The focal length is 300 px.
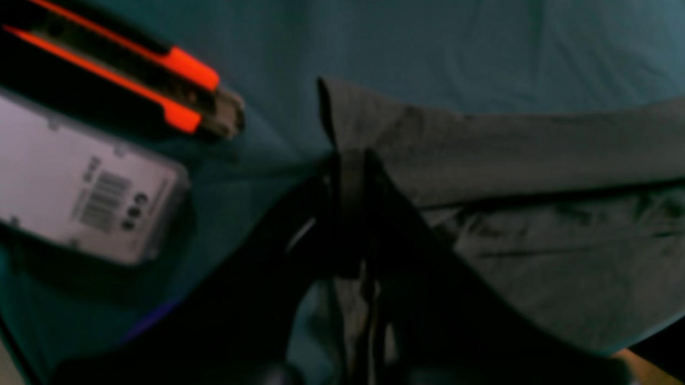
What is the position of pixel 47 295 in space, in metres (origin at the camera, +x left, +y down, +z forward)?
(0.138, 0.048, 0.139)

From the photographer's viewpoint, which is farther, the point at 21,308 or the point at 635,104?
the point at 635,104

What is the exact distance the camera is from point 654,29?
196 mm

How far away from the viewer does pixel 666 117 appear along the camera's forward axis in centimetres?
19.9

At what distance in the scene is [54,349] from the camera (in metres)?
0.143

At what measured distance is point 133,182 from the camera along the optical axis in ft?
0.413

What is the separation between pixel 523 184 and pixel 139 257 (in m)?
0.209

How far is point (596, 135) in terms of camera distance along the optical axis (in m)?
0.188

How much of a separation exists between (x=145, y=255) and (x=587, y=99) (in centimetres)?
26.9

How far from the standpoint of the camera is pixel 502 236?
183 mm

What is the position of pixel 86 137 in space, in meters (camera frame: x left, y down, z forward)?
(0.102, -0.022, 0.120)

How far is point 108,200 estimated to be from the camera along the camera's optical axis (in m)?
0.125

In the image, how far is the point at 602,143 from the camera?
19.0cm

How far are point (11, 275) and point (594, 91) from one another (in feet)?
1.110

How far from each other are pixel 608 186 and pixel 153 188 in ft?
0.880

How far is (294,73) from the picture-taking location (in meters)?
0.149

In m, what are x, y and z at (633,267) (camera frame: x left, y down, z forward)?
(-0.217, 0.056, 0.213)

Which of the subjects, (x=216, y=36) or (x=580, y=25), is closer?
(x=216, y=36)

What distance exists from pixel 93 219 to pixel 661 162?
339 millimetres
